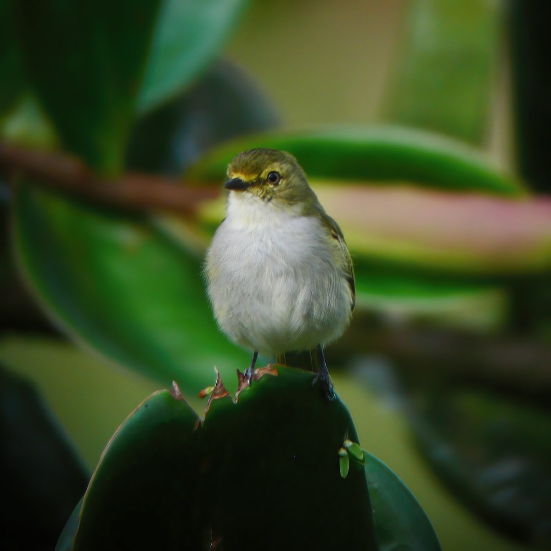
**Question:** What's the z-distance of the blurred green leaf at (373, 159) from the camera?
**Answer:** Roughly 35.9 cm.

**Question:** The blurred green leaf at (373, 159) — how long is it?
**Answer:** Roughly 12.0 cm.

